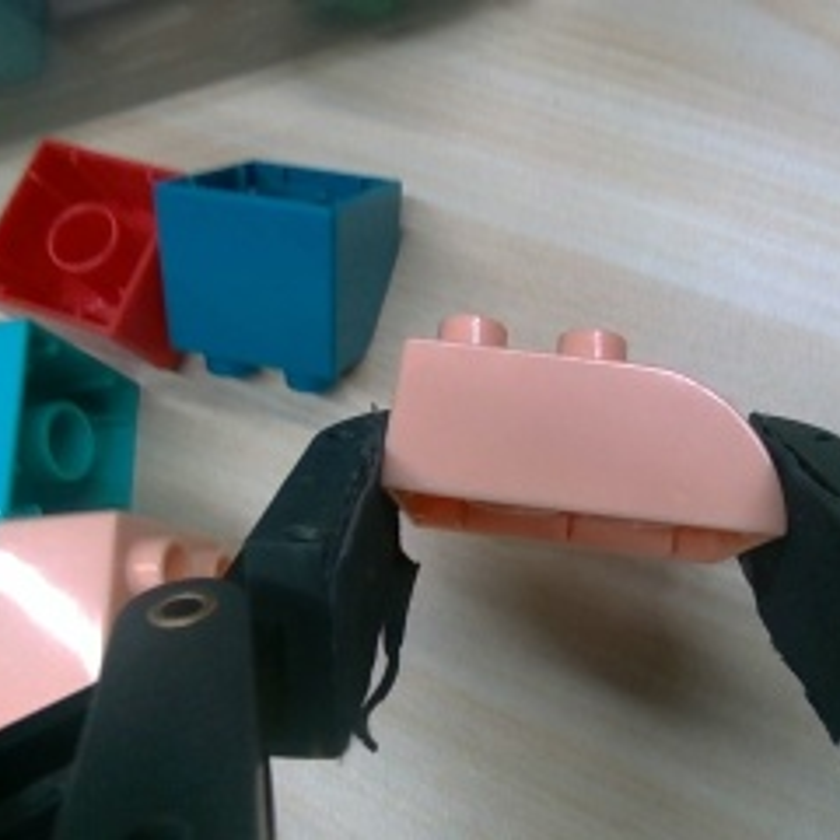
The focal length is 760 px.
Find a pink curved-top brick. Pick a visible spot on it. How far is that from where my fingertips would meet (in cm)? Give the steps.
Where the fingertips would meet: pixel (566, 464), depth ≈ 11.2 cm
Pink curved-top brick: pixel (572, 446), depth ≈ 8.2 cm
Forward = object depth − fingertip depth = 8.2 − 11.2 = -3.0 cm
Right of the fingertips ≈ -0.2 cm
Down from the fingertips ≈ -0.4 cm
Distance = √(forward² + right² + down²) = √((-3.0)² + (-0.2)² + (-0.4)²) = 3.0 cm
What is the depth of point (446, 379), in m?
0.085
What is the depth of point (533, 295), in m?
0.145
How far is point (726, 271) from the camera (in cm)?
14.2
